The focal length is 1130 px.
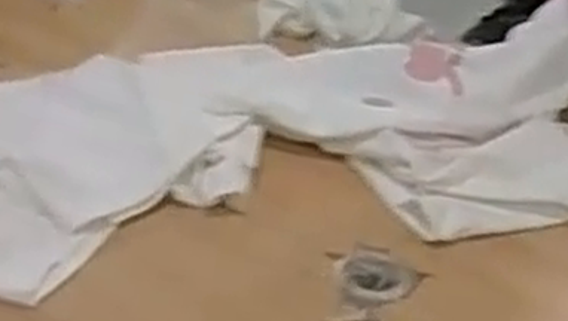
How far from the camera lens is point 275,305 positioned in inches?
37.59

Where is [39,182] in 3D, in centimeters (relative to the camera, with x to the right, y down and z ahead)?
(-22.2, 1.9, 103.9)

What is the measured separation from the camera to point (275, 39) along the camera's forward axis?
140.2 cm

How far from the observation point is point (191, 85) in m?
1.18

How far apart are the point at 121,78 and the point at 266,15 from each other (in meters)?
0.29

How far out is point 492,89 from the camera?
118.0cm

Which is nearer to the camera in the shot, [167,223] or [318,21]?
[167,223]

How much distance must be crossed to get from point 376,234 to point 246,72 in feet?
0.83

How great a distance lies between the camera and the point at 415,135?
1165 millimetres

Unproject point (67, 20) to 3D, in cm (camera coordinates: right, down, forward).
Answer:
(-27.9, -18.2, 146.0)

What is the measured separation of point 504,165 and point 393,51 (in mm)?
204

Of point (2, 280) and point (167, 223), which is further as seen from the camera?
point (167, 223)

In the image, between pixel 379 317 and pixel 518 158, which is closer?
pixel 379 317

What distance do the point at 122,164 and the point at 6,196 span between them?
12.1cm

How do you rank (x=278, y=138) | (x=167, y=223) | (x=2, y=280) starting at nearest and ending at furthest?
1. (x=2, y=280)
2. (x=167, y=223)
3. (x=278, y=138)

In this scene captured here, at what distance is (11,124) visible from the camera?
3.589ft

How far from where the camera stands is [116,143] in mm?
1106

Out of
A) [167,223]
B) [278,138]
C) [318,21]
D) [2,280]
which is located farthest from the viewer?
[318,21]

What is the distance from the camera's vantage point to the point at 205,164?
3.584 feet

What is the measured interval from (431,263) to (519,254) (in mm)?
84

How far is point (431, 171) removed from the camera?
1.13 meters

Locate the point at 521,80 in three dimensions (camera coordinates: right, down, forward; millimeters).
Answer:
(250, -84, 1176)

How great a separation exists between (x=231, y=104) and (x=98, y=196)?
0.631ft
